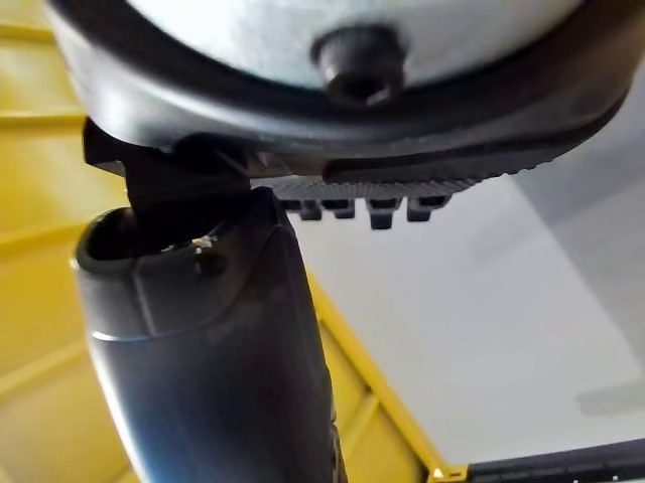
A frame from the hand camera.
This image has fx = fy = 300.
**Question:** How far away does point (338, 168) sit from the point where this was shot? (in centimetres)
**Answer:** 6.6

**Question:** What is the distance between the camera and point (218, 295)? (in centimetres)
**Answer:** 5.3

**Question:** What is the direct line distance between point (218, 295) and point (338, 168)? (in centimetres)
**Answer:** 3.6

**Question:** Looking at this photo, what's the depth of point (287, 353)? (in centimetres)
**Answer:** 6.0

**Question:** What's the camera depth reading for point (318, 173)? (in centimetres)
**Answer:** 6.8

**Question:** At what distance from the camera does point (190, 444) appear? (in centimetres)
**Answer:** 5.7

**Question:** What is the direct line distance between point (318, 173) and point (281, 165)? (in centimetres)
**Answer:** 0.9

